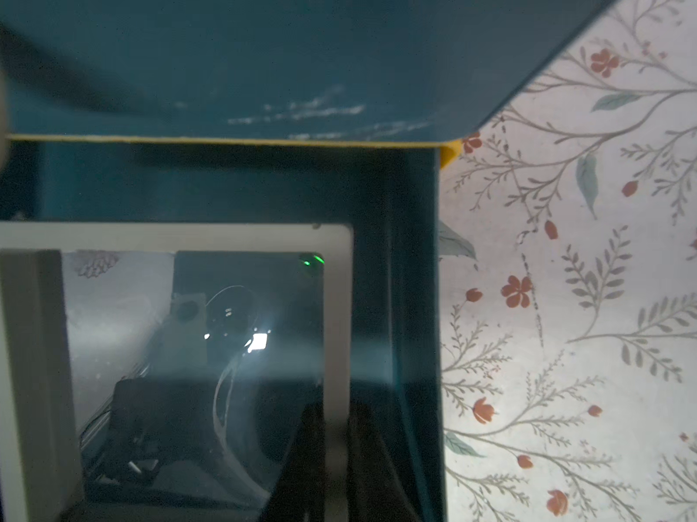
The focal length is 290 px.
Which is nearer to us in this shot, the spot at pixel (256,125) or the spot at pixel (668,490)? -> The spot at pixel (256,125).
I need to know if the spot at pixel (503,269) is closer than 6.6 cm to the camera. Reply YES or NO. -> NO.
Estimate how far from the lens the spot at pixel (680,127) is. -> 17.3 cm.
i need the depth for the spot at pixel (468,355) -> 15.7 cm.
